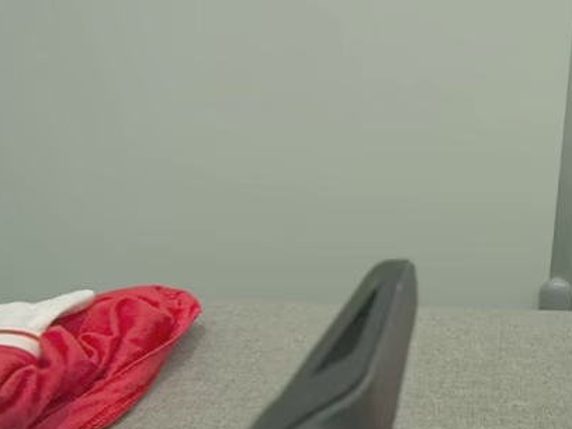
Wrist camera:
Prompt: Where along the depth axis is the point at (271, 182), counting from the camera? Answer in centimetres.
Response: 79.2 cm.

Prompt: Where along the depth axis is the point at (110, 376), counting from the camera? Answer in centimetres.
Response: 39.1 cm.

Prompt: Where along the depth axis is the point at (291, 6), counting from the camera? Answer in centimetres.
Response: 72.1 cm.

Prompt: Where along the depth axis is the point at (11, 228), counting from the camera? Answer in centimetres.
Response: 87.3 cm.

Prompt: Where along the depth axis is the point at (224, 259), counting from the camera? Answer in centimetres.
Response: 83.8 cm.

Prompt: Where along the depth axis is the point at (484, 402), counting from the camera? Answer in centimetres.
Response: 34.7 cm.

